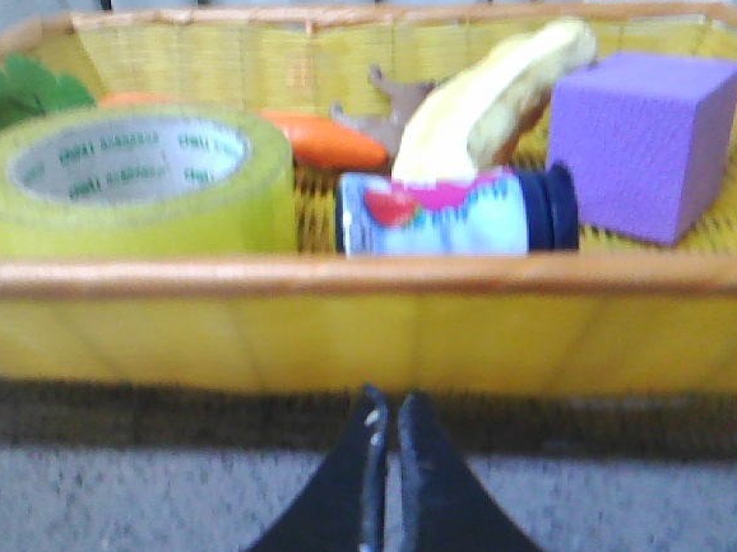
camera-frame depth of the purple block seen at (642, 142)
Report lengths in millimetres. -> Roughly 248 mm.
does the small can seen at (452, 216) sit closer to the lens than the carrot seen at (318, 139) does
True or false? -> True.
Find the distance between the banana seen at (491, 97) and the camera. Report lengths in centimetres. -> Roughly 28.5 cm.
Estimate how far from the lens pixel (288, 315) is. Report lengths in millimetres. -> Roughly 150 mm.
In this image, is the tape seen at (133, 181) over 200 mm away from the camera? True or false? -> True.
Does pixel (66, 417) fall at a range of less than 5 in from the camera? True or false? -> False.
